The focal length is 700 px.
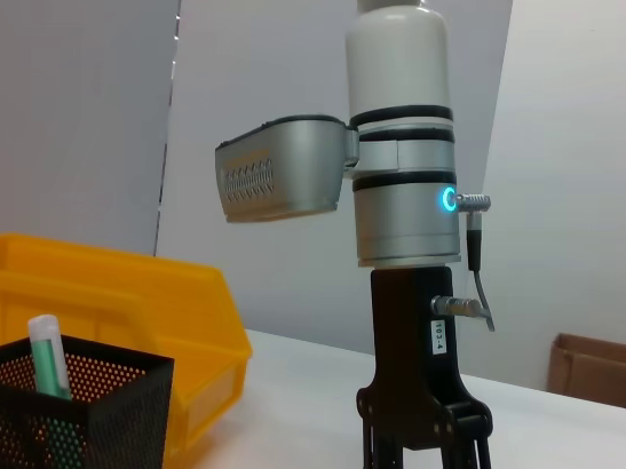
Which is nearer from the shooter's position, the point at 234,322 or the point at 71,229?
the point at 234,322

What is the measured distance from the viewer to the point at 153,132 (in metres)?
0.863

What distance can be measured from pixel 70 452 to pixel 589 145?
9.027 feet

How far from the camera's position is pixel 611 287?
9.126 feet

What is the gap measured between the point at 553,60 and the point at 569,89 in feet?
0.423

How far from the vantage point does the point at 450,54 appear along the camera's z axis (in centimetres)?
85.5

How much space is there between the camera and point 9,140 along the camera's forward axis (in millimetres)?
626

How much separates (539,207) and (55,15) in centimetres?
241.3

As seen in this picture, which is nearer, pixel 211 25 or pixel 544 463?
pixel 544 463

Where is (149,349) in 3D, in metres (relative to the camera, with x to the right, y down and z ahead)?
(-0.096, 0.068, 0.410)

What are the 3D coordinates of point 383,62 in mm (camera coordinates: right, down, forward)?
(38, -92, 375)

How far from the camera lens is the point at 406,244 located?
368 millimetres

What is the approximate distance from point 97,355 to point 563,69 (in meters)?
2.662

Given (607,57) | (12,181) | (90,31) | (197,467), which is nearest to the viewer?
(197,467)

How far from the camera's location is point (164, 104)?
2.878ft

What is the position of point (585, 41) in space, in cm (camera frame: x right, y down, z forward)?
(102.3, -72.5, 266.2)

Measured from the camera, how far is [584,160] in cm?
273.8

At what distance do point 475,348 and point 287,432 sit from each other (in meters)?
2.462

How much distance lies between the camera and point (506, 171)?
2.783 metres

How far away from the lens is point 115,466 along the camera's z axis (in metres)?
0.293

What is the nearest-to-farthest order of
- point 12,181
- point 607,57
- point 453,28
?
point 12,181, point 453,28, point 607,57

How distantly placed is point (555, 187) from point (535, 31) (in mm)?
601

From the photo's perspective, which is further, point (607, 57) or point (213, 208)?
point (607, 57)
